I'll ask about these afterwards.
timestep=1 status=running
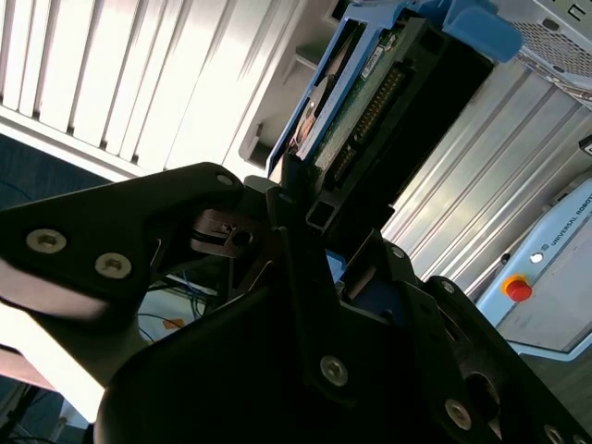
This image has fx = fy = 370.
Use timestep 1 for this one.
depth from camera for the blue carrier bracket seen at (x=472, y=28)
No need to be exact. Around 10 centimetres.
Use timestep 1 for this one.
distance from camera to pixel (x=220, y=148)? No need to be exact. I'd say 45 centimetres.
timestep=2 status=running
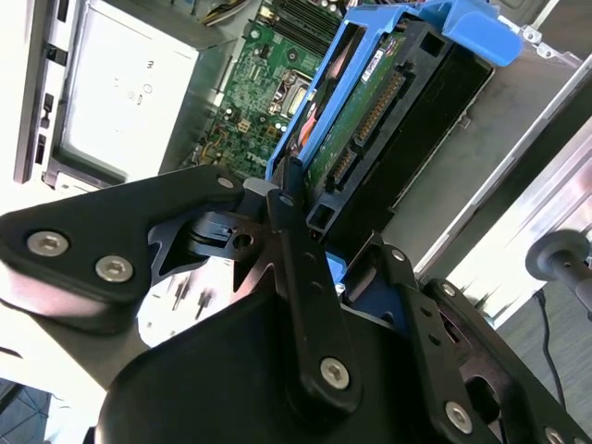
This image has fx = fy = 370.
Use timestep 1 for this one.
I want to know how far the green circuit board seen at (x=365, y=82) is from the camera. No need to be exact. 13 centimetres or so.
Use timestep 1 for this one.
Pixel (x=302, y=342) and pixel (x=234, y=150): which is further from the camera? Pixel (x=234, y=150) is deeper.
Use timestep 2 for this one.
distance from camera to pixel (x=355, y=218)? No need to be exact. Around 16 centimetres.
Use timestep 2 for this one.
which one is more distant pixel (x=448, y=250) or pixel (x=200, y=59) Looks like pixel (x=448, y=250).
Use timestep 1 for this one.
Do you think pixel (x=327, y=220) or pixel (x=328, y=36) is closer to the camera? Pixel (x=327, y=220) is nearer the lens.
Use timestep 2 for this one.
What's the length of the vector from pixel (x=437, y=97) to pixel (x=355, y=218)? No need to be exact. Around 6 centimetres, point to point.
